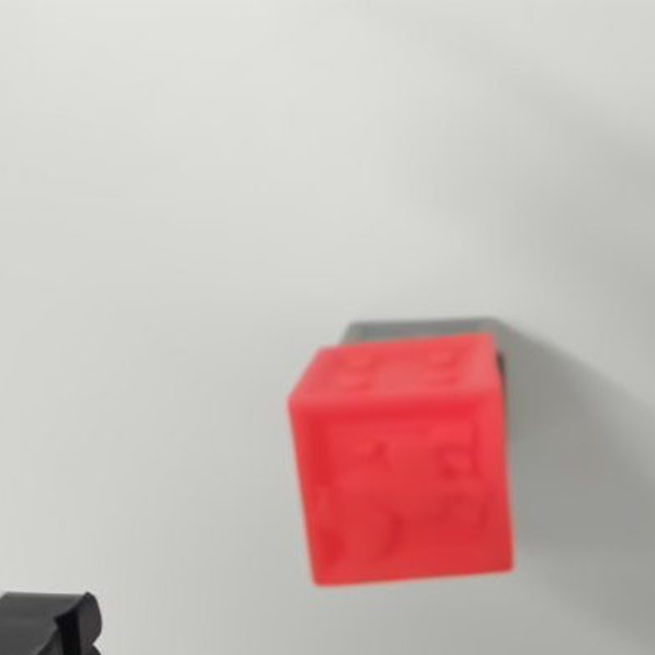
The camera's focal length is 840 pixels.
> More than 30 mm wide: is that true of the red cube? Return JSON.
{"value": true}
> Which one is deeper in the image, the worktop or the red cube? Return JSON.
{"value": "worktop"}
